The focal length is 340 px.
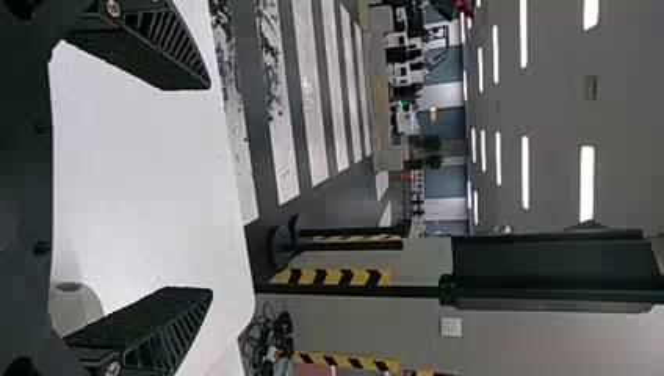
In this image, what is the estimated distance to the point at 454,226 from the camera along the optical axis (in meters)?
14.100

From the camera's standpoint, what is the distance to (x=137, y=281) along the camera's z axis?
41.2cm

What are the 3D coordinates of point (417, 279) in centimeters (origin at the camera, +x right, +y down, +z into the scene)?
(52.5, 61.1, 222.9)

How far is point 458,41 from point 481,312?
1321.0cm

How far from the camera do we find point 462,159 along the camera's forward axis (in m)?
13.859

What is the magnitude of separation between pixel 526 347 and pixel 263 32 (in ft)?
8.897

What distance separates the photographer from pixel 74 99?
1.145 ft

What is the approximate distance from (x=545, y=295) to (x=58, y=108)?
1.503 metres

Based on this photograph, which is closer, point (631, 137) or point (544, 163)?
point (631, 137)

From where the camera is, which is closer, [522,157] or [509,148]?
[522,157]

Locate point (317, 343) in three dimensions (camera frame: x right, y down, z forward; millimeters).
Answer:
(-146, 1135, 2443)

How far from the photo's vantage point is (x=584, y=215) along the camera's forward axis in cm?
356.9

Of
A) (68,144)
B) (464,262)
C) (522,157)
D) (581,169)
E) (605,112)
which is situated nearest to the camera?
(68,144)

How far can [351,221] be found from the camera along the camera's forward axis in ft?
15.282

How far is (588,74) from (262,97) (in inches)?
129.83

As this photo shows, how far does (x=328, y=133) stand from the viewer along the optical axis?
12.484 ft

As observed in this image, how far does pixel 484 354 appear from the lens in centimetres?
214.0

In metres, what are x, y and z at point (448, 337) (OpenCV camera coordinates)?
(0.719, 0.978, 2.188)

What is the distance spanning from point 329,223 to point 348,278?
1.413 metres

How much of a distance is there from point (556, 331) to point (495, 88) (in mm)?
7212

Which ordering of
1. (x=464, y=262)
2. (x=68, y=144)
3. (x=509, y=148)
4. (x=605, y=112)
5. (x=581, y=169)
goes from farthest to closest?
(x=509, y=148)
(x=581, y=169)
(x=605, y=112)
(x=464, y=262)
(x=68, y=144)

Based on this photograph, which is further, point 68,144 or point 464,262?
point 464,262

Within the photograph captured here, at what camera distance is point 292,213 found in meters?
2.744
